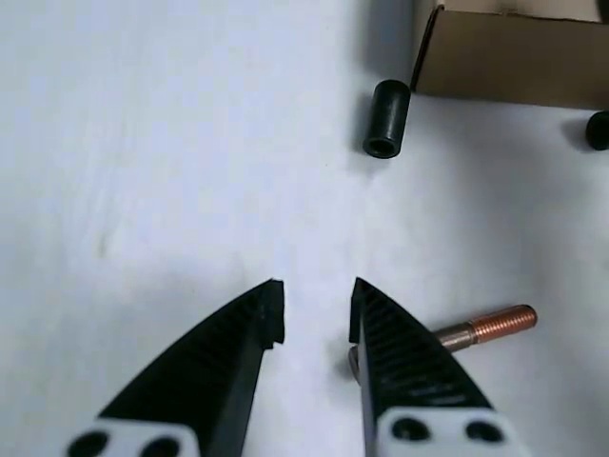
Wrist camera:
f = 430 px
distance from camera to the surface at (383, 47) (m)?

Roughly 0.238 m.

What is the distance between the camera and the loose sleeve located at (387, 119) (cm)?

About 19.8 cm from the camera.

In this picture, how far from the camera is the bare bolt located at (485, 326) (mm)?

165 mm or so.

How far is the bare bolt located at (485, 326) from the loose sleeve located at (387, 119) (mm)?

Estimated: 98 mm.

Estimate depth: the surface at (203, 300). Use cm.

It's about 18.2 cm away.

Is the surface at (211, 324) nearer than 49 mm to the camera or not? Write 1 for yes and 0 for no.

0

